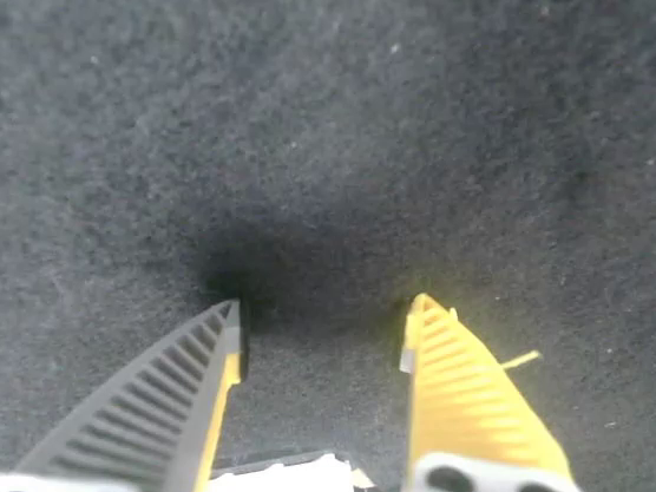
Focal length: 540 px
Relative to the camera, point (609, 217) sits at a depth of 12.8 centimeters.
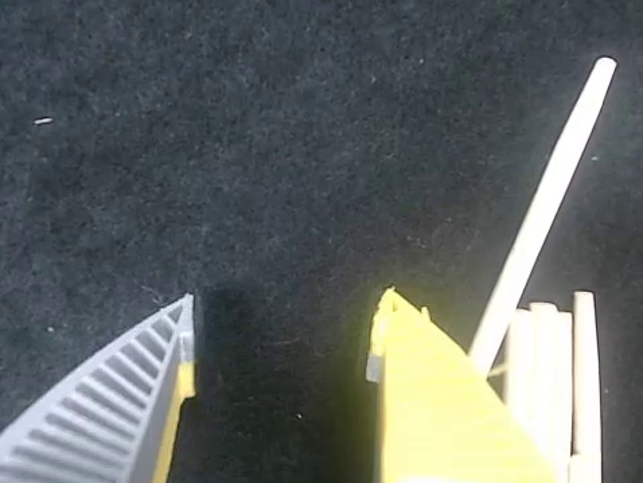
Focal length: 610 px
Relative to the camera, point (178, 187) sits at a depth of 12.9 centimeters.
